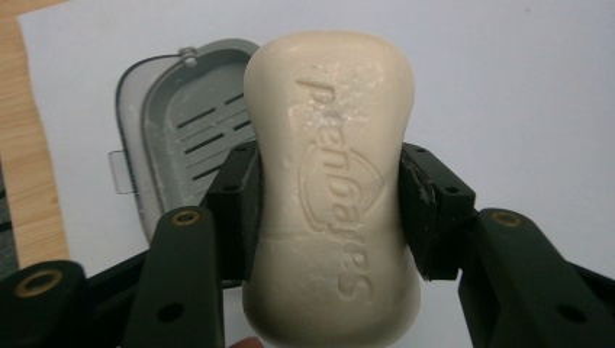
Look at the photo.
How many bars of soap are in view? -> There is one bar of soap.
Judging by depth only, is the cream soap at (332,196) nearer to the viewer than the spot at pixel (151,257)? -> No
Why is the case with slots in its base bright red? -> It isn't red; the slotted case is grey.
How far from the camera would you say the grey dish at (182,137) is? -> 17.5 cm
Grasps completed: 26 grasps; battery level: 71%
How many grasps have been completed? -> 26 grasps
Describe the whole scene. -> A dark gripper is holding a cream bar of soap with raised lettering on it. Behind it, an open grey soap dish lies on a white surface, with light wood showing at the left edge.
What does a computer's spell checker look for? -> Misspelled words
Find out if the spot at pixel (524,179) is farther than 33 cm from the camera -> No
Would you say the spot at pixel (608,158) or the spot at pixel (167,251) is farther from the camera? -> The spot at pixel (608,158)
